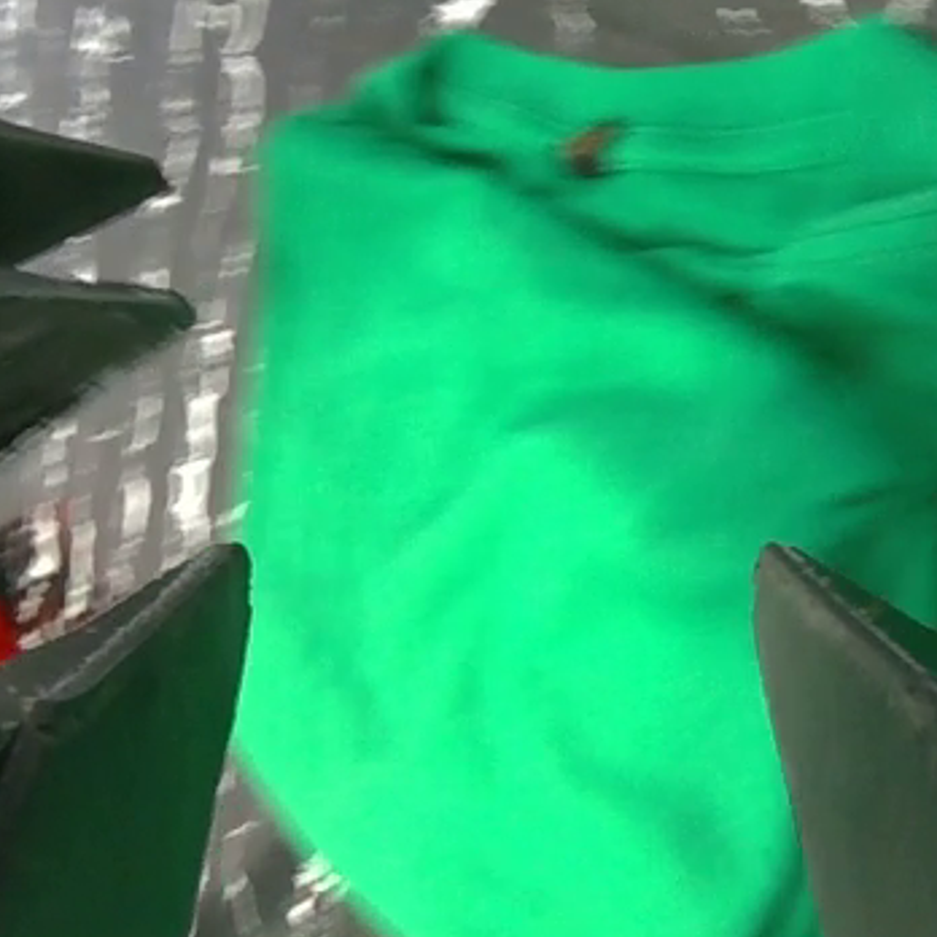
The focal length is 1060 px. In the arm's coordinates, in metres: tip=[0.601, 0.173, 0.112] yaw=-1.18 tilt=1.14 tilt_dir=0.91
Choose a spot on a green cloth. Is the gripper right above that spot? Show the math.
Green cloth: pixel (558, 389)
Where the gripper would land: (847, 535)
Error right in the picture ≈ -0.051 m
Error up in the picture ≈ 0.032 m
Picture right, in the arm's axes = (cos(yaw), sin(yaw)) = (cos(-1.18), sin(-1.18)) = (0.381, -0.925)
Picture up, in the arm's axes = (-sin(yaw), cos(yaw)) = (0.925, 0.381)
Move = error right × picture right + error up × picture up = -0.051 × (0.381, -0.925) + 0.032 × (0.925, 0.381) = (0.010, 0.059) m
Goal = tip + move = (0.601, 0.173) + (0.010, 0.059) = (0.611, 0.232) m
Length of the move = √(0.010² + 0.059²) = 0.060 m
Lined up (within 0.02 m)? 0.060 ≥ 0.02, so no
